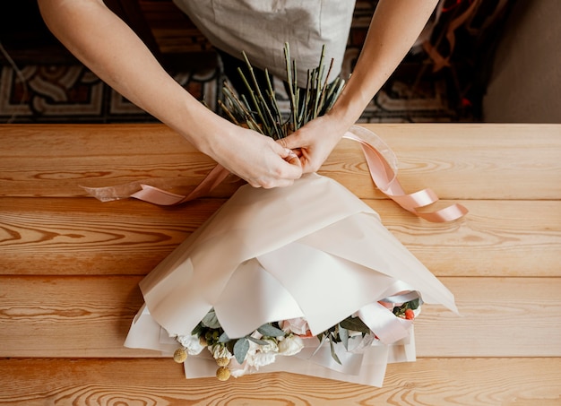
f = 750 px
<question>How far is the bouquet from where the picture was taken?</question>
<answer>35.3 inches</answer>
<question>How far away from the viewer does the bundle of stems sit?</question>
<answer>44.0 inches</answer>
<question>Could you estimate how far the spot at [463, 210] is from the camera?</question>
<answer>42.2 inches</answer>
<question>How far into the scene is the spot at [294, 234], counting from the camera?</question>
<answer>35.8 inches</answer>
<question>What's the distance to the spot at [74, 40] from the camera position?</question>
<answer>35.0 inches</answer>
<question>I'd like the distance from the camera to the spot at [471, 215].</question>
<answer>42.8 inches</answer>
